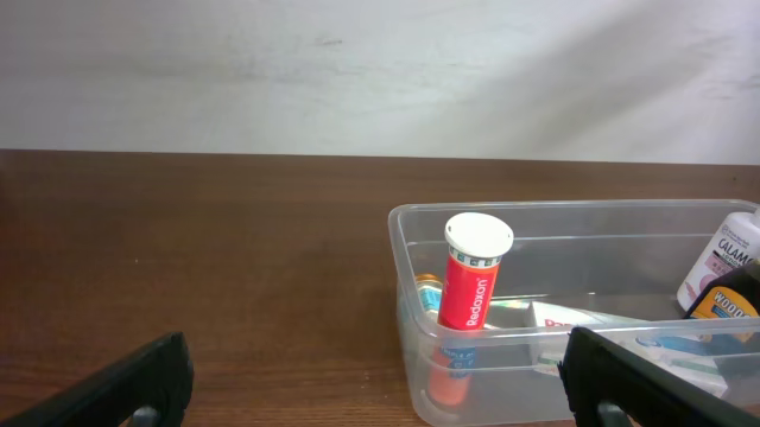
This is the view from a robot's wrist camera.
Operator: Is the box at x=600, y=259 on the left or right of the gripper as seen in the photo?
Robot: right
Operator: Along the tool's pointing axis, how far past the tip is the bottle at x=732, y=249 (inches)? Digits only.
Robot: 7.4
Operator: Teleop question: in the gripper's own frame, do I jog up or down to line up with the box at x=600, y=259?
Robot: down
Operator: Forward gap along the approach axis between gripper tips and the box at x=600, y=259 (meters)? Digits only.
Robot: 0.218
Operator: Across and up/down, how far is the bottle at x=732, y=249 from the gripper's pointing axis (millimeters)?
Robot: right by 277; down by 86
